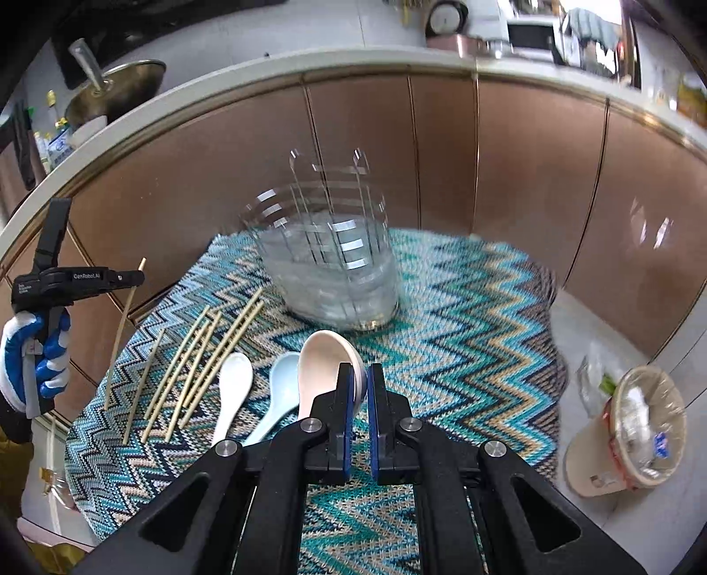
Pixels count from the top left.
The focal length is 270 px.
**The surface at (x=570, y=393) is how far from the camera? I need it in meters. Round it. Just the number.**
0.57

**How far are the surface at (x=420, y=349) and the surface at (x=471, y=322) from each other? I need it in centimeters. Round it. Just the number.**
7

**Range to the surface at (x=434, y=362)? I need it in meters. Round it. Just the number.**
0.25

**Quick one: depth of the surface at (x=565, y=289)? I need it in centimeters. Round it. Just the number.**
76

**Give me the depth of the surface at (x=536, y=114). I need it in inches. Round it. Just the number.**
21

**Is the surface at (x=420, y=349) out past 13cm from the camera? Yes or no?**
Yes.

